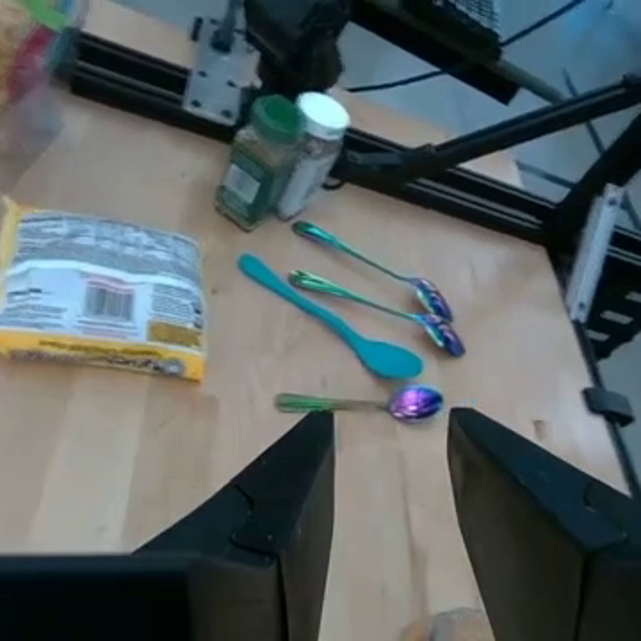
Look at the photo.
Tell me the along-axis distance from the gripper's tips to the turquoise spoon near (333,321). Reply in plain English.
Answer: Still 35.5 cm.
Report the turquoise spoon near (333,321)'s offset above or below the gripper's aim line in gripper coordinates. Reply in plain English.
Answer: The gripper should go 10.4 cm down.
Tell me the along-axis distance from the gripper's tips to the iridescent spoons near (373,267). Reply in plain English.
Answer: Still 43.6 cm.
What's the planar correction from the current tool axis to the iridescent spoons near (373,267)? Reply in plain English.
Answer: Shift 2.5 cm right and 7.9 cm down.
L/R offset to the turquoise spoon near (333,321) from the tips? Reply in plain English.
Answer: Approximately 1.2 cm left.
